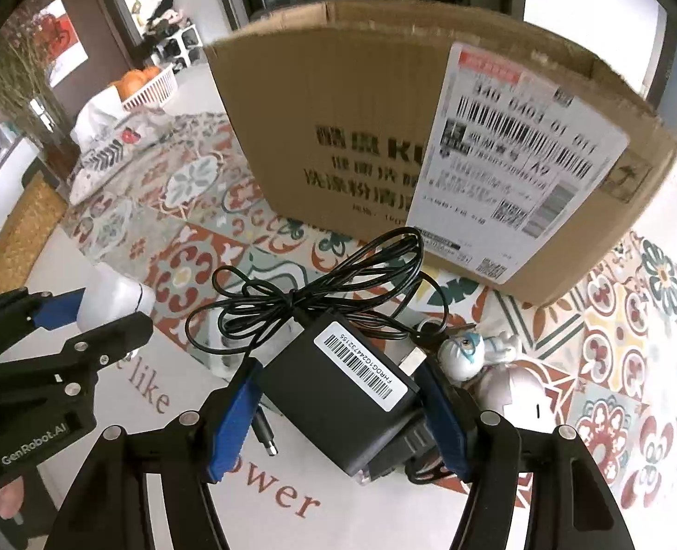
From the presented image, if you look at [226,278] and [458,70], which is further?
[226,278]

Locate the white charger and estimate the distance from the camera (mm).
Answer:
(115,300), 110 mm

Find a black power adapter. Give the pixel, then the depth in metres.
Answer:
[342, 393], 0.093 metres

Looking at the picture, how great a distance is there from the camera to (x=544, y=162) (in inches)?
3.38

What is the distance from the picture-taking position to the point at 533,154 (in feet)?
0.284

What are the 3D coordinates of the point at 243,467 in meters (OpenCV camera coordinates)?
(-0.063, 0.125, 0.147)

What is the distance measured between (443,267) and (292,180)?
0.118 metres

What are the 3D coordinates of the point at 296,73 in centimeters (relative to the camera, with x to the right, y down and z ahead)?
(-1.9, -9.3, 10.6)

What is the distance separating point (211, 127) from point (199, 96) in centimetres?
19.1

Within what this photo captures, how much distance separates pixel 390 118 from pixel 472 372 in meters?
0.134

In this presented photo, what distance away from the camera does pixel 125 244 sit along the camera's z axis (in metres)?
0.264

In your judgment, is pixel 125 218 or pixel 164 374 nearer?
pixel 164 374

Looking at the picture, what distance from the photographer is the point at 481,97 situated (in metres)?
0.080

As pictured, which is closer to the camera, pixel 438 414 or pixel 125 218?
pixel 438 414

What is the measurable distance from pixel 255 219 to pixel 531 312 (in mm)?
237

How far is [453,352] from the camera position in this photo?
143 mm

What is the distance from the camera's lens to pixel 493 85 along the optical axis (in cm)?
7.3

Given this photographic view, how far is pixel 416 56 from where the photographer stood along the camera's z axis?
0.257 ft

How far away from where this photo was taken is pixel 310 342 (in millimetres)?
101

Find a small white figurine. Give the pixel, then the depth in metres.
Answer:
[474,344], 0.142 metres
